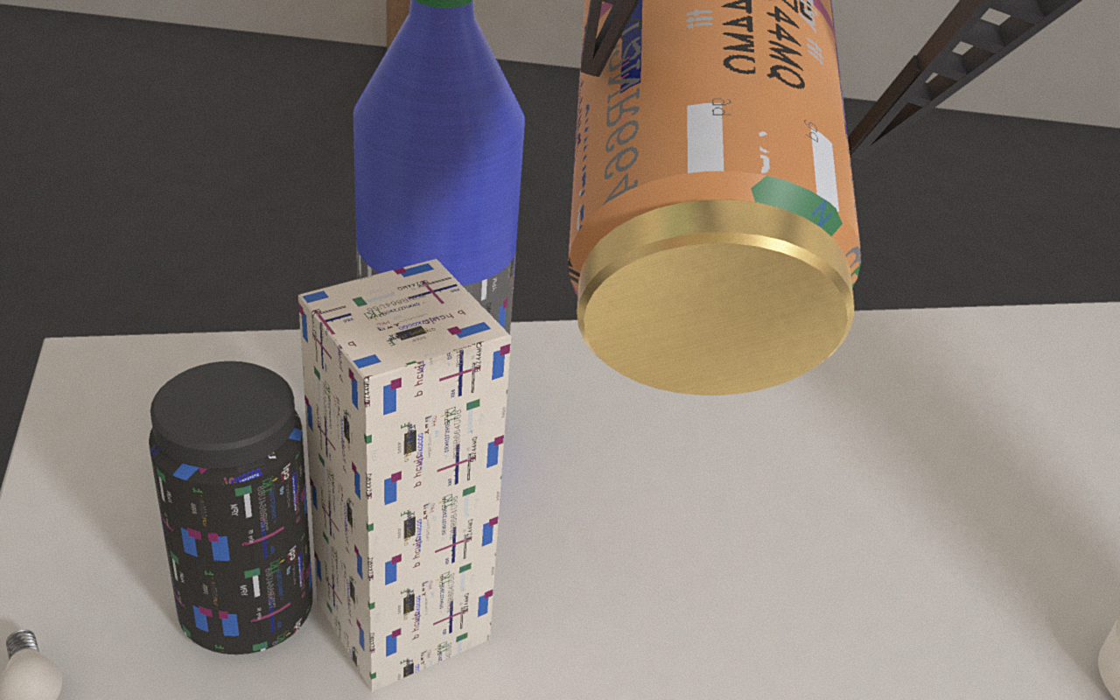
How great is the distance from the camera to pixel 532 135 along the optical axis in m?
2.751

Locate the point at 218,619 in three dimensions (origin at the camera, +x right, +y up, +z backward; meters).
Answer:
(-0.170, -0.134, -0.588)

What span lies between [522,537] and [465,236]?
7.57 inches

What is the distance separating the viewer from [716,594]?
0.671 meters

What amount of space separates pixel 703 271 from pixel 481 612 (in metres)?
0.349

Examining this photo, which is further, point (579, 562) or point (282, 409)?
point (579, 562)

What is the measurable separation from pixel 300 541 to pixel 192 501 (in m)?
0.068

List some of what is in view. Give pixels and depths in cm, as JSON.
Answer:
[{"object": "jar", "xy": [715, 196], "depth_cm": 31.0}]

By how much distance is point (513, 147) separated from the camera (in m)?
0.598

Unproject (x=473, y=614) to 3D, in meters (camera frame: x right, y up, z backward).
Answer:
(-0.045, -0.137, -0.610)

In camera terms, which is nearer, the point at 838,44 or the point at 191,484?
the point at 191,484

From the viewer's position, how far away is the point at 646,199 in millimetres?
315

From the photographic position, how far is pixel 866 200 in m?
2.627

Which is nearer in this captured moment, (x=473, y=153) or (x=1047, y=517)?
(x=473, y=153)

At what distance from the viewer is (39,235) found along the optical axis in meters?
2.244

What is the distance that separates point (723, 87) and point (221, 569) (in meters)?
0.363

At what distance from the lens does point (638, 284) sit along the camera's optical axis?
31.8 cm

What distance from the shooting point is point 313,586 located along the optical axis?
2.138ft
